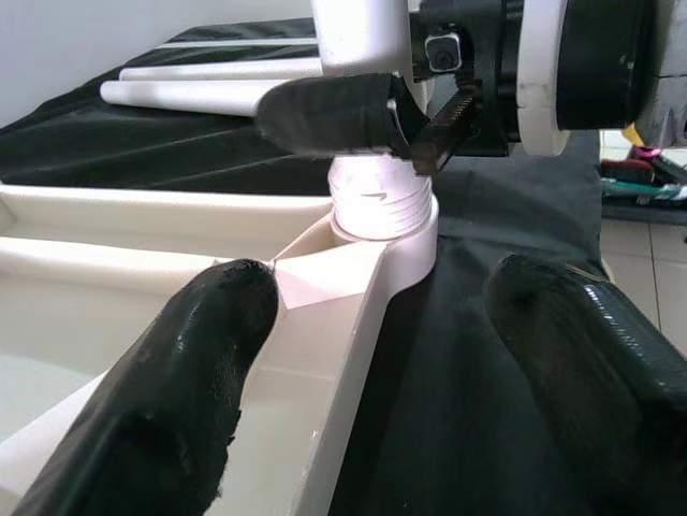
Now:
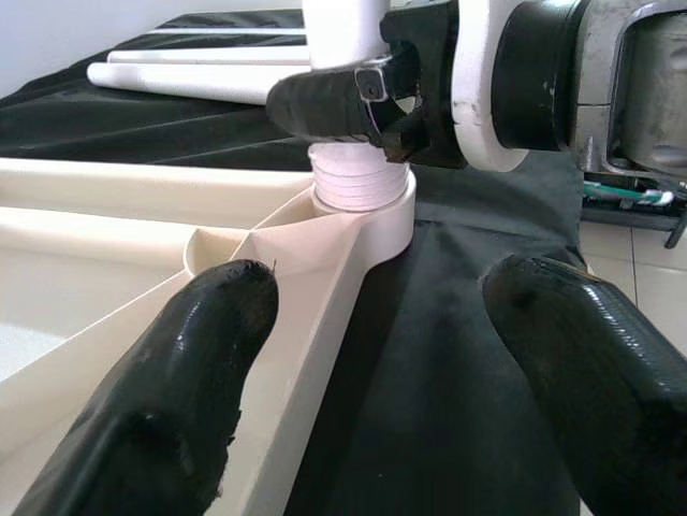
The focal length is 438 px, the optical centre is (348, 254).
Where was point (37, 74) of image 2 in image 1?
[53, 94]
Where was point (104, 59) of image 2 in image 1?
[116, 77]
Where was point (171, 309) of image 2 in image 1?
on the gripper
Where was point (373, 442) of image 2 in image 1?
[388, 461]
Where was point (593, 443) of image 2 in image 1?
on the gripper
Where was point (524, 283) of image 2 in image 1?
on the gripper
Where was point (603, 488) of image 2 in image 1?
on the gripper
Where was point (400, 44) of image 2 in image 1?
moved
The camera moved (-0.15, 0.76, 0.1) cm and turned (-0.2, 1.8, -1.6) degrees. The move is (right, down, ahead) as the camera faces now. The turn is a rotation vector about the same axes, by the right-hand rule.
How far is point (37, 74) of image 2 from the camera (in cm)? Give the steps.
In image 1: (53, 94)
Lens distortion: small
Corrected for the turn = (53, 94) rotated by (0.2, -1.8, 1.6) degrees = (37, 80)
Parallax in y = 80 - 74 = 6 px, too small to triangulate
Depth by eye: about 57.8 cm
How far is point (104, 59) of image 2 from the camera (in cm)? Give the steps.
In image 1: (116, 77)
Lens distortion: small
Corrected for the turn = (116, 77) rotated by (0.2, -1.8, 1.6) degrees = (103, 65)
Parallax in y = 65 - 59 = 6 px, too small to triangulate
Depth by eye: about 59.1 cm
